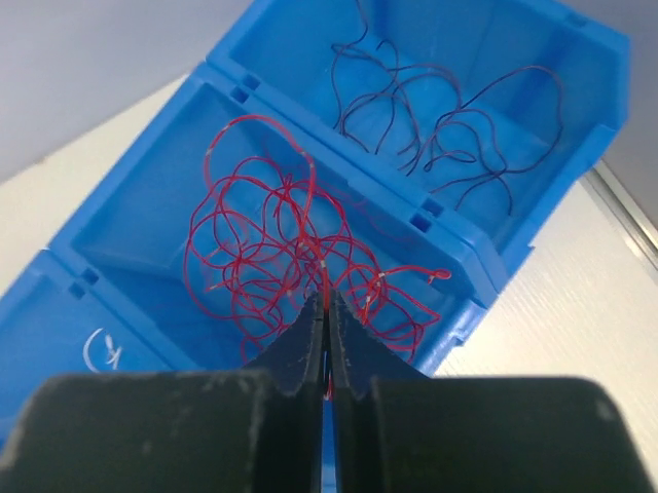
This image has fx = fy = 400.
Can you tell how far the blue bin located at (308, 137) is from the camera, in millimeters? Approximately 236 millimeters.
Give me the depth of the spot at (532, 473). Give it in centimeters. Depth: 3 centimeters.
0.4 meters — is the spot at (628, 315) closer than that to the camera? Yes.
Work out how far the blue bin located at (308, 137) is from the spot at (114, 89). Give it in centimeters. About 23 centimeters.
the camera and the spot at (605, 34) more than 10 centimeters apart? Yes.
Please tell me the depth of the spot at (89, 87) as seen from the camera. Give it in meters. Estimated at 0.34 meters.
